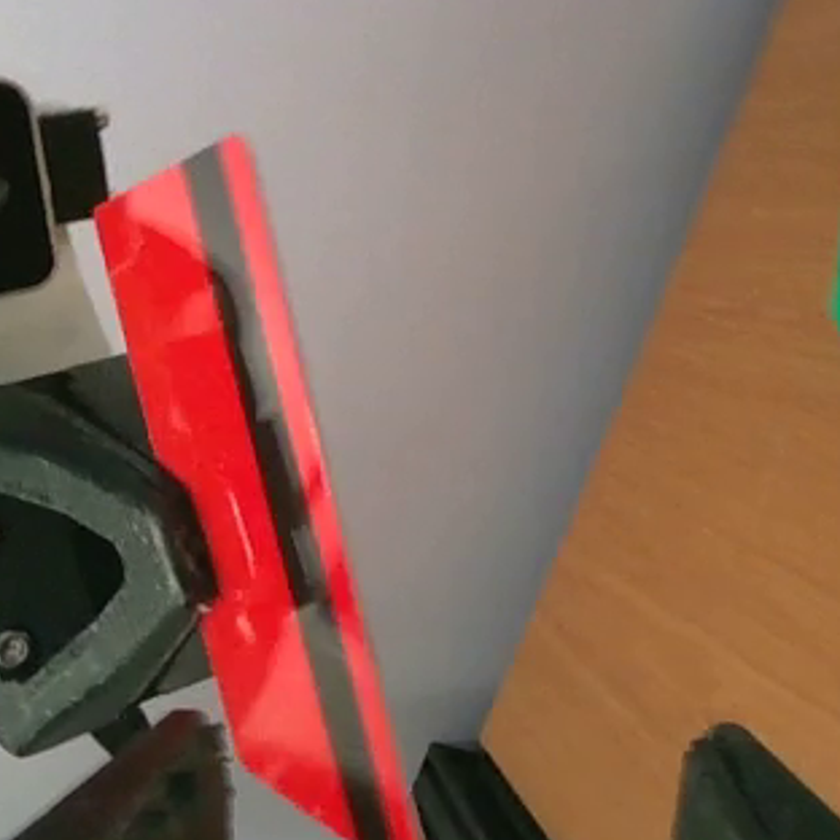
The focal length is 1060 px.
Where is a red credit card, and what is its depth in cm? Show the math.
Position in the image: (189, 251)
Opposite edges: (169, 170), (330, 827)
Apparent size = sqrt((330 - 169)^2 + (827 - 170)^2) = 676 px
True size ≈ 8.1 cm
Distance from the camera = focal length * true size / apparent size = 1060 * 8.1 / 676 = 12.7 cm
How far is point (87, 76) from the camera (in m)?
0.612
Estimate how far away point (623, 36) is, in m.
0.702
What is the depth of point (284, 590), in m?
0.125
